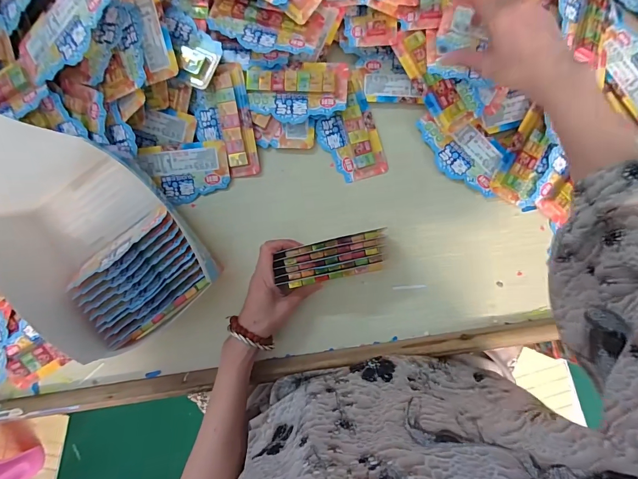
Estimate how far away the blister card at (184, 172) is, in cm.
47.2
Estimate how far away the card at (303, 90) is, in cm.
45.7
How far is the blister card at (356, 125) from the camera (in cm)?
47.3
